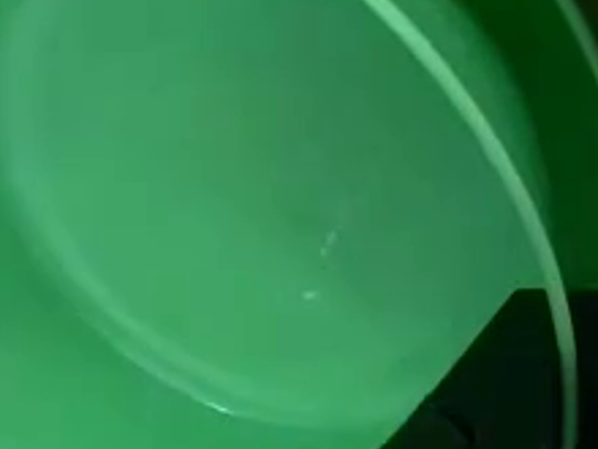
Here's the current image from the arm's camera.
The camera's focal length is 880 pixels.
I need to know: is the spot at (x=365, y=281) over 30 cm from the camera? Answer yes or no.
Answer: No
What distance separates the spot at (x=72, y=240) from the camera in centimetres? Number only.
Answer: 17.0
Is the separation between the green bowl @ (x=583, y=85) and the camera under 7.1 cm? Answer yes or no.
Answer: No
